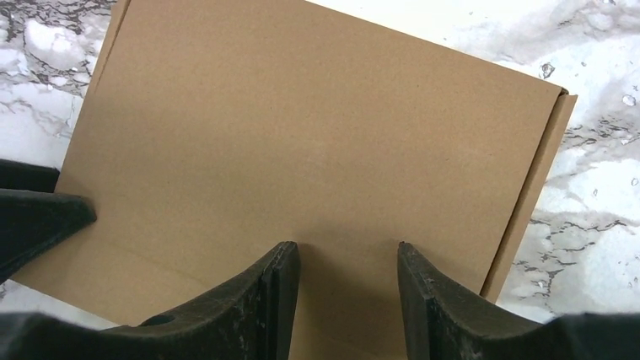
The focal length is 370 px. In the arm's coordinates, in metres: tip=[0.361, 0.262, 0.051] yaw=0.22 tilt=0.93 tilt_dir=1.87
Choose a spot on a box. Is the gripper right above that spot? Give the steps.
Box: pixel (284, 124)
Spot straight below the gripper: (348, 250)
Gap right in the picture: about -0.027 m
Gap up in the picture: about 0.054 m
Picture right, in the arm's axes = (cos(yaw), sin(yaw)) = (cos(0.22), sin(0.22)) = (0.976, 0.218)
Picture up, in the arm's axes = (-sin(yaw), cos(yaw)) = (-0.218, 0.976)
Move = gap right * picture right + gap up * picture up = -0.027 * (0.976, 0.218) + 0.054 * (-0.218, 0.976) = (-0.038, 0.047) m
Target = tip + move = (0.361, 0.262) + (-0.038, 0.047) = (0.323, 0.309) m
Length of the move = sqrt((-0.038)^2 + 0.047^2) = 0.060 m
Lined up (within 0.02 m)? 0.060 >= 0.02, so no
